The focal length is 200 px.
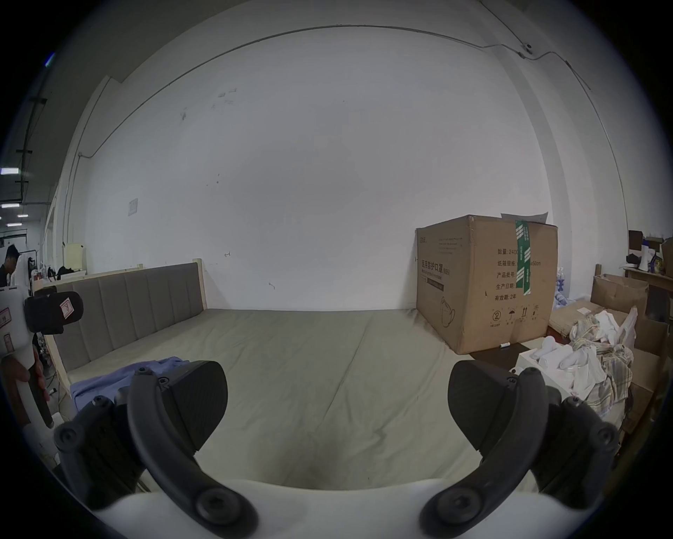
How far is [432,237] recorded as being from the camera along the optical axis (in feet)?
2.903

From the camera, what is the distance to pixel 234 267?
1250 millimetres

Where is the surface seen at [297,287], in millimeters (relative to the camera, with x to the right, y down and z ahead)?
(-242, 113, 1226)

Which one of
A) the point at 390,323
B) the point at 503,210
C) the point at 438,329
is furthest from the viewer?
the point at 503,210

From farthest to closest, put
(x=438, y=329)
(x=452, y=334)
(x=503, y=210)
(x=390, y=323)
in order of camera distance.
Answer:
(x=503, y=210) > (x=390, y=323) > (x=438, y=329) > (x=452, y=334)

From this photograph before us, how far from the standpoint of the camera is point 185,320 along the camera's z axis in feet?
3.395

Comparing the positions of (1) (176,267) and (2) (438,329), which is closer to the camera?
(2) (438,329)

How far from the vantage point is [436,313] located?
83.6cm

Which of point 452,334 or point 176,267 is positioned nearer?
point 452,334

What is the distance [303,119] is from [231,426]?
5.223ft

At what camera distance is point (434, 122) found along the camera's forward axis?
1015mm

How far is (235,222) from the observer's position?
1.217 meters

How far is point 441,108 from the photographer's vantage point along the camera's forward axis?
987 mm

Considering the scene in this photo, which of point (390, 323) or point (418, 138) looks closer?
point (390, 323)

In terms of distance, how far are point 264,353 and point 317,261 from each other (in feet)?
2.159

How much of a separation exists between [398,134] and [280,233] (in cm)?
100.2

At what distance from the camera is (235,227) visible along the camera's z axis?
122.1 centimetres

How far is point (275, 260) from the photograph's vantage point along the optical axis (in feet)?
4.011

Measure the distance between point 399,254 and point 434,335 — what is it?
0.548 meters

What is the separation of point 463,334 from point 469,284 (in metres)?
0.181

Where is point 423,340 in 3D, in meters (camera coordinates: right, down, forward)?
(0.357, 0.290, 0.729)

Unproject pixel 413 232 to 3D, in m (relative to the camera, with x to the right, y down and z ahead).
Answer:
(0.468, -0.224, 1.137)

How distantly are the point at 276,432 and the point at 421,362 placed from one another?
0.490m
